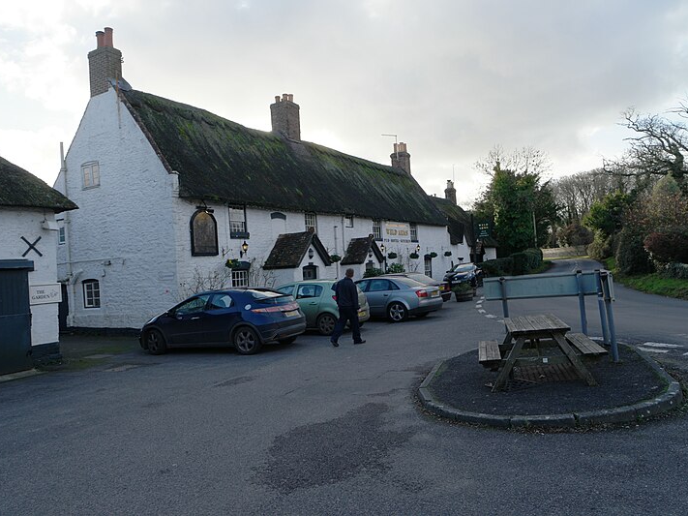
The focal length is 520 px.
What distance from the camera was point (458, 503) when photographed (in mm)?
3768

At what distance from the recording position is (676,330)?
1105 centimetres

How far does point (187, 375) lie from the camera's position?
33.6 feet

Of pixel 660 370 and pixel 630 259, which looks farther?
pixel 630 259

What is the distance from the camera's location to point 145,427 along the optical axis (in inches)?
257

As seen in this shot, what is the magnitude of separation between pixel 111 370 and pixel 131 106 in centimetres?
1063

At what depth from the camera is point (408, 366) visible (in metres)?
9.07

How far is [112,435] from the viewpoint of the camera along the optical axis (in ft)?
20.7

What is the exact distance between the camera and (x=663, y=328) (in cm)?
1148

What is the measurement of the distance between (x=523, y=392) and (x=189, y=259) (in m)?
13.5

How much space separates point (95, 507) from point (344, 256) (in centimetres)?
2101

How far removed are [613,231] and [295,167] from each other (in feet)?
130

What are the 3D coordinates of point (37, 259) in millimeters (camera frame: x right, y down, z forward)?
(-7356, 46, 12758)

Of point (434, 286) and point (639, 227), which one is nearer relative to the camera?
point (434, 286)

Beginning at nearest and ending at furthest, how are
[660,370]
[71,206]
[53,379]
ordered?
[660,370], [53,379], [71,206]

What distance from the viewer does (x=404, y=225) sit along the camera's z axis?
104ft

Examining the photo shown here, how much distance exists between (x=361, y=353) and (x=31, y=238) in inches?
330

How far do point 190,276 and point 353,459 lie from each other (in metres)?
13.8

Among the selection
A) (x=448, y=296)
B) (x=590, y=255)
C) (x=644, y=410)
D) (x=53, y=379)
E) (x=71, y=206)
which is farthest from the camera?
(x=590, y=255)

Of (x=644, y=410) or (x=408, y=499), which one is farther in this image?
(x=644, y=410)

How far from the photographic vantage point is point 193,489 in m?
4.44

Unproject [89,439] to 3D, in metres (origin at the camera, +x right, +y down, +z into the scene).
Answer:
(-2.99, 2.13, 6.24)

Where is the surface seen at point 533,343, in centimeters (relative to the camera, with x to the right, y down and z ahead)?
(276, 124, 753)
